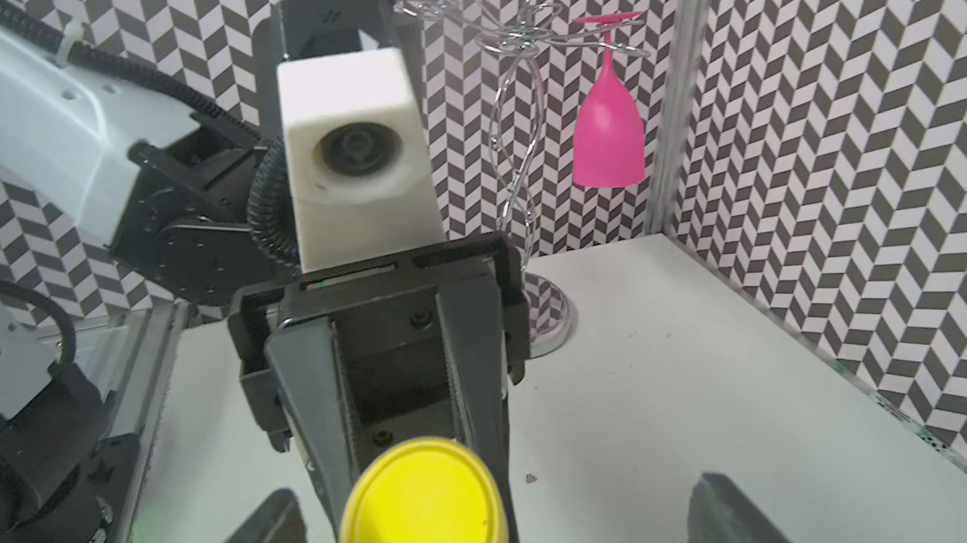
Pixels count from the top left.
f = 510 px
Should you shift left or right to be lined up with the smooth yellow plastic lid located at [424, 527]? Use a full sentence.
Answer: To reach the smooth yellow plastic lid located at [424, 527], the hand has to go left.
